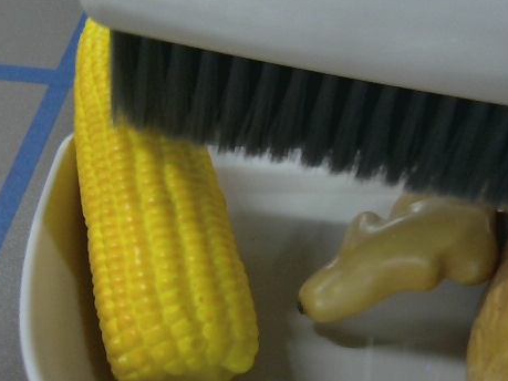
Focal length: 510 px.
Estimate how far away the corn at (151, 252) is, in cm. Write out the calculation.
Physical size ≈ 4.6 cm
Opposite edges: (91, 266), (233, 235)
Size in the image = √((233 - 91)² + (266 - 235)²) = 145 px
Depth = focal length · physical size / size in the image = 510 · 4.6 / 145 = 16.2 cm
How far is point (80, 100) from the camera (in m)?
0.187
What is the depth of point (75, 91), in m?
0.192
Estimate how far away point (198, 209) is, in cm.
17.1
